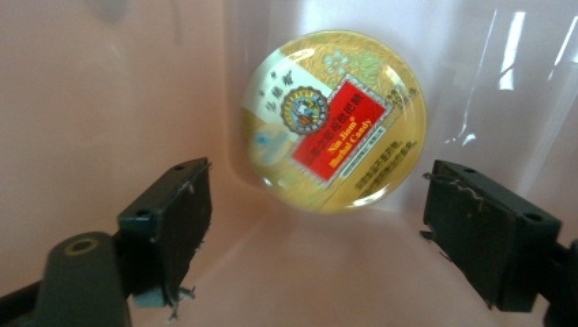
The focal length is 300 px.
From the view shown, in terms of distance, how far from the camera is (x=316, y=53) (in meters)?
0.116

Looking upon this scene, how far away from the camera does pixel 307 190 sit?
0.138 m

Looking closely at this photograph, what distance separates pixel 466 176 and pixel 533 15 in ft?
0.231

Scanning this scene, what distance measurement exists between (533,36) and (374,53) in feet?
0.185

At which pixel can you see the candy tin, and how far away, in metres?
(334,123), 0.124 metres

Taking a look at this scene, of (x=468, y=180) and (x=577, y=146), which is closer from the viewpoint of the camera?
(x=468, y=180)

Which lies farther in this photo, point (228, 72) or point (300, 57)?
point (228, 72)

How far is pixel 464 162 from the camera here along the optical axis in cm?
13.3

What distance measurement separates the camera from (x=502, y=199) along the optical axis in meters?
0.070

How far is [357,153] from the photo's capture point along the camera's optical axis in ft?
0.419

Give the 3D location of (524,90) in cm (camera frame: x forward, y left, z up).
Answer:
(11.5, -9.3, 2.9)

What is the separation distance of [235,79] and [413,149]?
0.285ft

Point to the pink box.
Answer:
(87, 123)

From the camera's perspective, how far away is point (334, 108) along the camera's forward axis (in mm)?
122

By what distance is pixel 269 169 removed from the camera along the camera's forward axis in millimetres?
139

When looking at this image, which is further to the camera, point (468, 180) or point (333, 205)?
point (333, 205)

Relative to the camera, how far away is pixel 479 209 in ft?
0.243

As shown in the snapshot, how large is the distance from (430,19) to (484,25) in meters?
0.019

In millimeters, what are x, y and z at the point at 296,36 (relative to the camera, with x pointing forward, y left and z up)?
(126, -4, 55)
